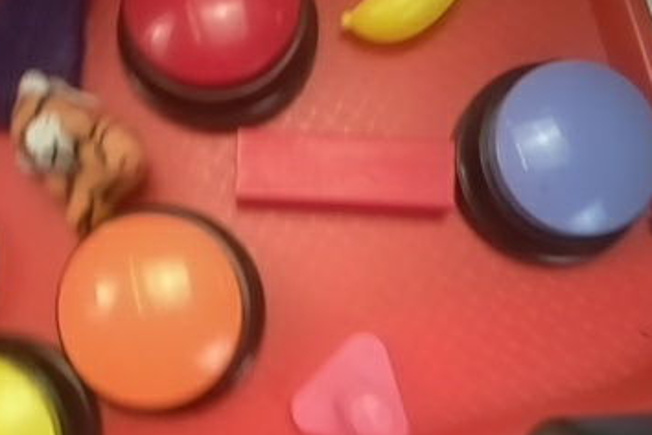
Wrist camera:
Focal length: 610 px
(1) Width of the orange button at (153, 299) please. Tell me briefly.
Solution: Width-wise, the orange button at (153, 299) comes in at 7.6 centimeters.
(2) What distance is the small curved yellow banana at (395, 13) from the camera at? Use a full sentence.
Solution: As far as I can tell, the small curved yellow banana at (395, 13) is 25.6 centimeters from the camera.
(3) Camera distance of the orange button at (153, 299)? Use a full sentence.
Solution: Seen from the camera, the orange button at (153, 299) lies at a depth of 23.5 centimeters.
